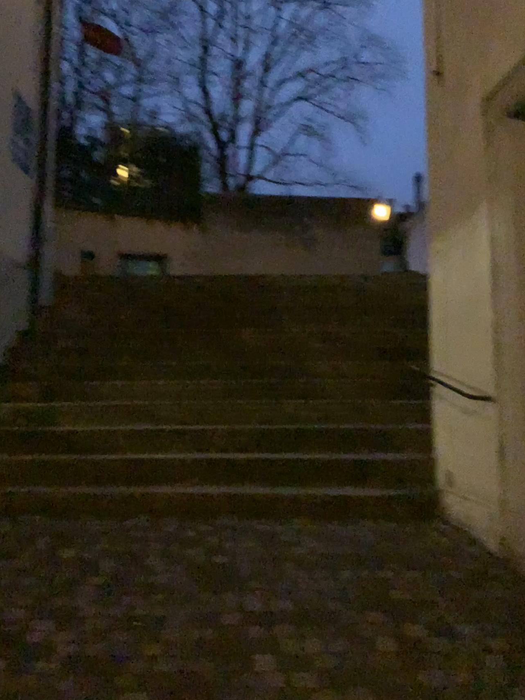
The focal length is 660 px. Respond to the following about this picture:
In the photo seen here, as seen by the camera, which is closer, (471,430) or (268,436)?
(471,430)

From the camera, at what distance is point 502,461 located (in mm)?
3012

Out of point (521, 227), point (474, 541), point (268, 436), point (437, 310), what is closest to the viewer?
point (521, 227)

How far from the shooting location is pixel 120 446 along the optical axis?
4586 mm

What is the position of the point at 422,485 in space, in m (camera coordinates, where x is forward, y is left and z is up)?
(4.12, -1.00, -0.85)

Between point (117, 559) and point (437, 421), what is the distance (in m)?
1.91

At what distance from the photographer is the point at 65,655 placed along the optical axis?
88.9 inches

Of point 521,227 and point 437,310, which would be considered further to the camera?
point 437,310

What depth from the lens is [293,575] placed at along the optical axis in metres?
2.88

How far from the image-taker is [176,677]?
2124 millimetres

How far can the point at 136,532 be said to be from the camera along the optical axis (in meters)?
3.41

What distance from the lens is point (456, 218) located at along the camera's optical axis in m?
3.46

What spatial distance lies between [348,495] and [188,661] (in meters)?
1.94

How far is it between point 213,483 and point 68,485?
2.99 ft

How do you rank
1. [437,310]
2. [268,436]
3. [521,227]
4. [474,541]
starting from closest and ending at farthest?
[521,227], [474,541], [437,310], [268,436]

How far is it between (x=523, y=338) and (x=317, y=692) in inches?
69.6

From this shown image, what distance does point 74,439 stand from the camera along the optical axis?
4680 millimetres

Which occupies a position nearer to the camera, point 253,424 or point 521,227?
point 521,227

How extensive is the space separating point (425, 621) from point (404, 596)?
0.68 ft

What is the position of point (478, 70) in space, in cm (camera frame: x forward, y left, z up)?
(323, -107, 139)

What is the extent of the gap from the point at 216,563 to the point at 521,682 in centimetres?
138

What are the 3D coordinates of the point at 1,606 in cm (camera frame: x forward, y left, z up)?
(262, 103, -100)

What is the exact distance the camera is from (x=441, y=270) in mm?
3654
